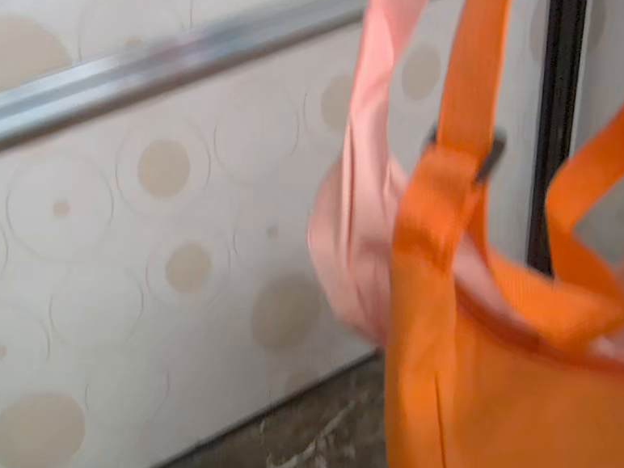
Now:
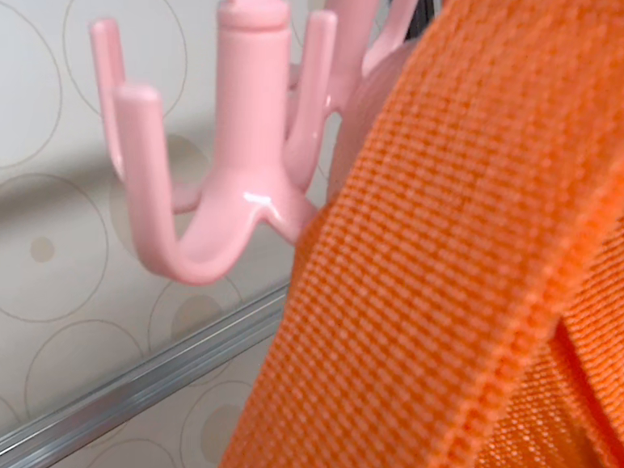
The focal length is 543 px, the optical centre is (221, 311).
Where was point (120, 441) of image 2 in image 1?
[256, 79]
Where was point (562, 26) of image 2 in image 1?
out of view
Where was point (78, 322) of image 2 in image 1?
out of view
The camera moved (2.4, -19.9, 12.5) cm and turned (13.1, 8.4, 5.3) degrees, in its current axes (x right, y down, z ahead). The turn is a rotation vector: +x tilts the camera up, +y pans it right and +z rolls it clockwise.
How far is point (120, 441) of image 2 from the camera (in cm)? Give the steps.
Match in image 1: (256, 79)
Lens distortion: small, but non-square pixels can throw off triangulation
Depth ≈ 47.6 cm
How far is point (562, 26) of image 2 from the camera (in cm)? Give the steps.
Match in image 1: out of view, so can't triangulate
Depth ≈ 6.6 cm
